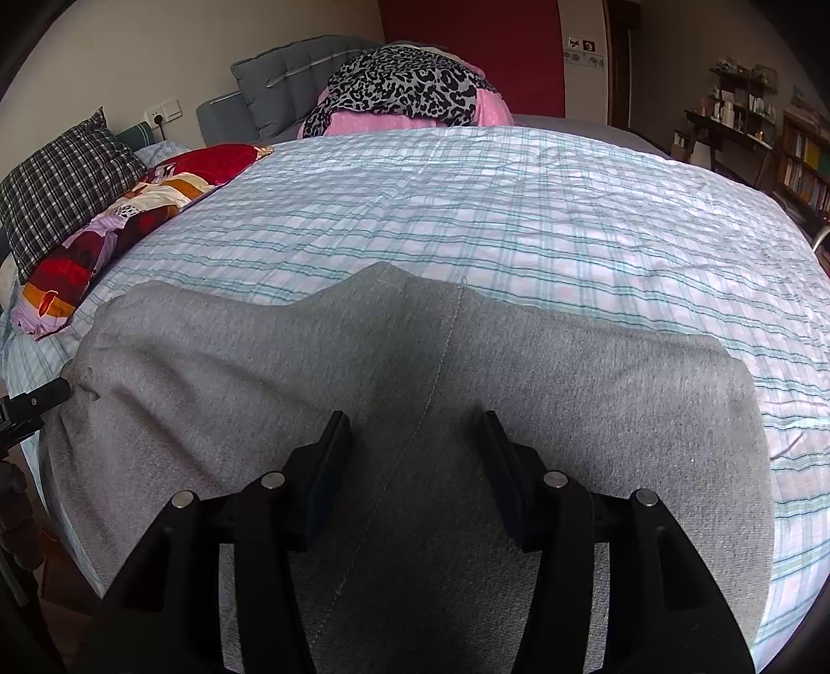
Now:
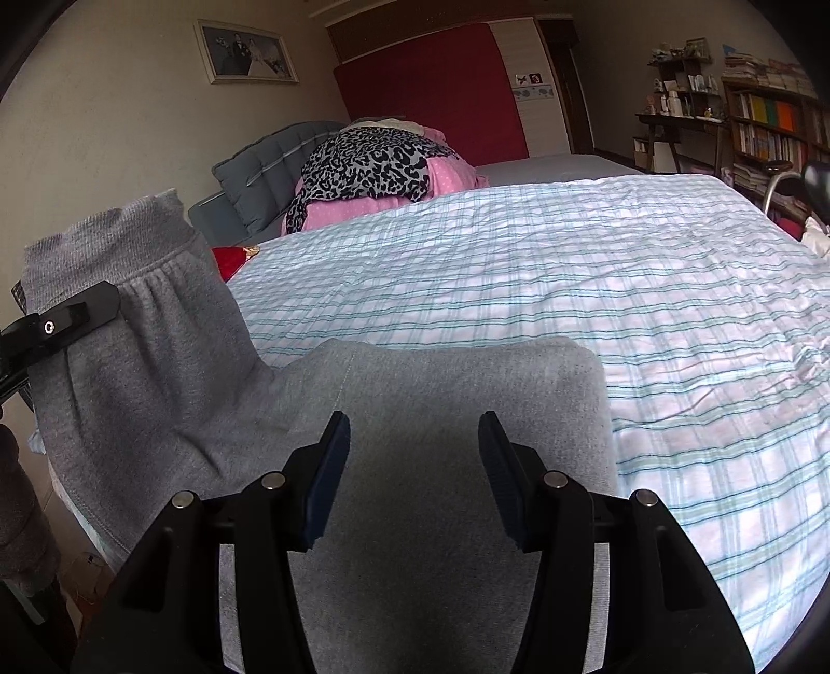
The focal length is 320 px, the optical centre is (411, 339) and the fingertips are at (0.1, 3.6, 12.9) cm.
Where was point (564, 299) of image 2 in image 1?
[672, 283]
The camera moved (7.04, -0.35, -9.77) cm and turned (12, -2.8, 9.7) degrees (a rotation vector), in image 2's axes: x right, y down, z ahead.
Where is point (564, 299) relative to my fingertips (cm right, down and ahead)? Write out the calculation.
In image 1: (672, 283)
Lens distortion: too large to triangulate
Depth by eye ≈ 30.2 cm
Right of the camera ≈ 15.8 cm
Down from the camera ≈ -4.1 cm
Offset = (right, down, depth) − fingertips = (15.8, -4.1, 30.2) − (0.1, 3.6, 12.9) = (15.7, -7.7, 17.3) cm
Would the fingertips close on that exact spot? no
